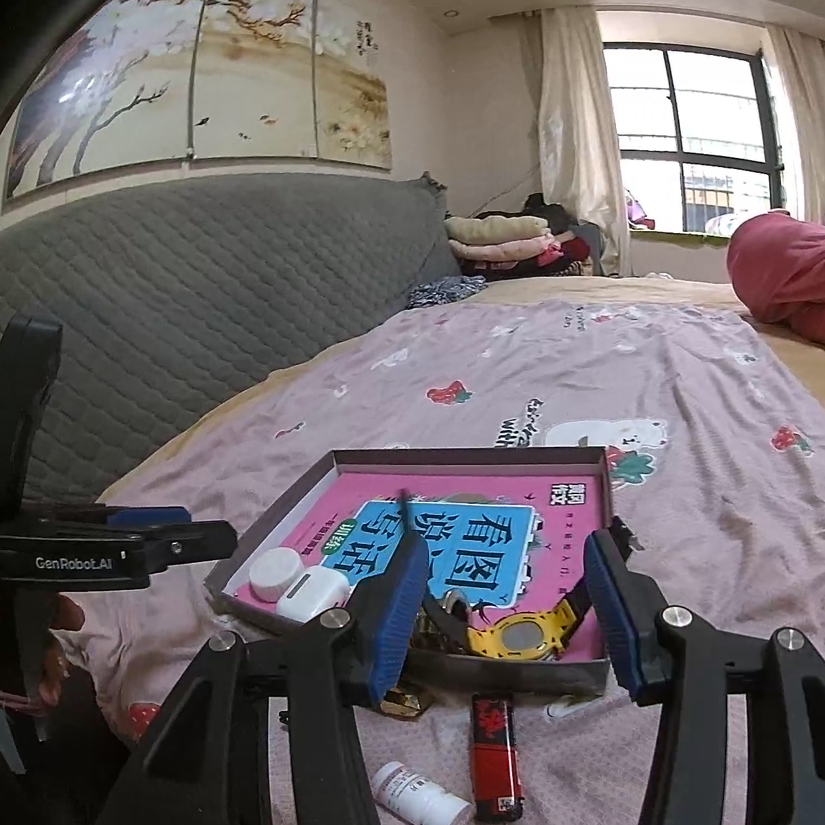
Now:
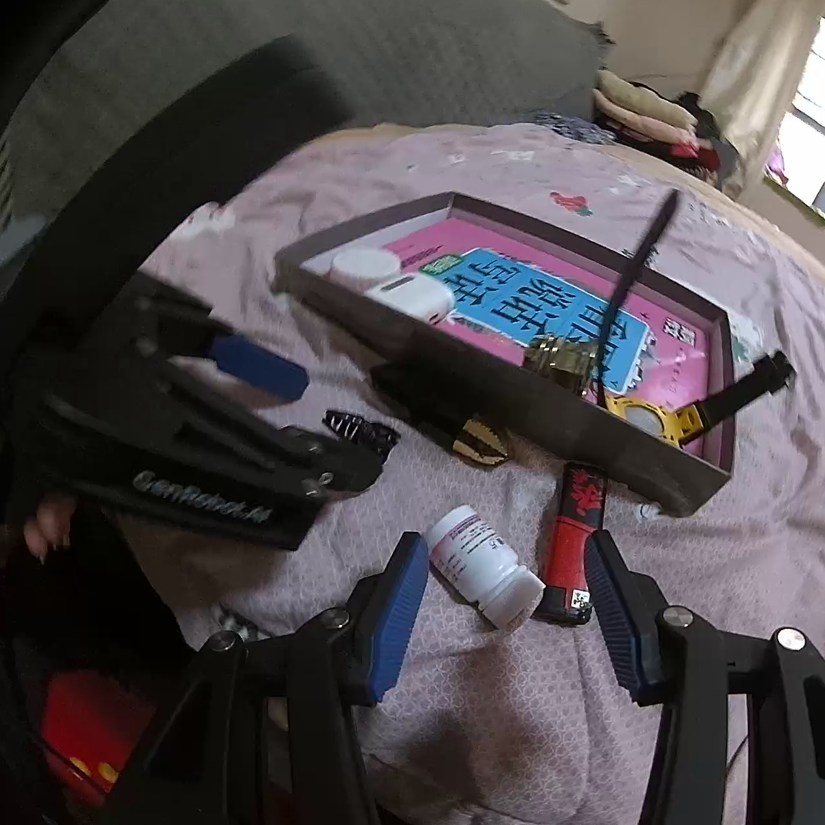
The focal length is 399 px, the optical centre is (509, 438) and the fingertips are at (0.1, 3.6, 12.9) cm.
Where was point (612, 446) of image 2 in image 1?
[508, 672]
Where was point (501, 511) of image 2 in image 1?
[434, 749]
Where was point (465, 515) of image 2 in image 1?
[391, 769]
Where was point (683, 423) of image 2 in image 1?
[560, 620]
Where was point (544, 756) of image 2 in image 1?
out of view
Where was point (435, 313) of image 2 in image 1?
[335, 602]
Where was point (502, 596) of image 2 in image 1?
[433, 820]
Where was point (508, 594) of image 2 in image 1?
[437, 819]
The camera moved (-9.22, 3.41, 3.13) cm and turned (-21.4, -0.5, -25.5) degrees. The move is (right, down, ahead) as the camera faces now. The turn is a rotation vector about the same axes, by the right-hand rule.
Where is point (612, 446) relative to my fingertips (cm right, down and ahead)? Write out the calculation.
In image 1: (508, 672)
Lens distortion: too large to triangulate
Depth by eye ~ 18.6 cm
Right of the camera = (x - centre x) * depth / focal length = (612 - 509) * 18.6 / 399 = 4.8 cm
Down from the camera = (y - centre y) * depth / focal length = (446 - 438) * 18.6 / 399 = 0.4 cm
Offset = (right, down, depth) - fingertips = (4.8, 0.4, 18.6) - (0.1, 3.6, 12.9) = (4.7, -3.2, 5.7) cm
Between the fingers? no
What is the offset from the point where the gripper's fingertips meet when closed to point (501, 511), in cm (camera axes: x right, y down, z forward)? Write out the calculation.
In image 1: (434, 749)
Lens distortion: too large to triangulate
Depth by eye ~ 18.5 cm
Right of the camera = (x - centre x) * depth / focal length = (501 - 509) * 18.5 / 399 = -0.4 cm
Down from the camera = (y - centre y) * depth / focal length = (511 - 438) * 18.5 / 399 = 3.4 cm
Offset = (right, down, depth) - fingertips = (-0.4, 3.4, 18.5) - (0.1, 3.6, 12.9) = (-0.5, -0.2, 5.6) cm
Between the fingers? no
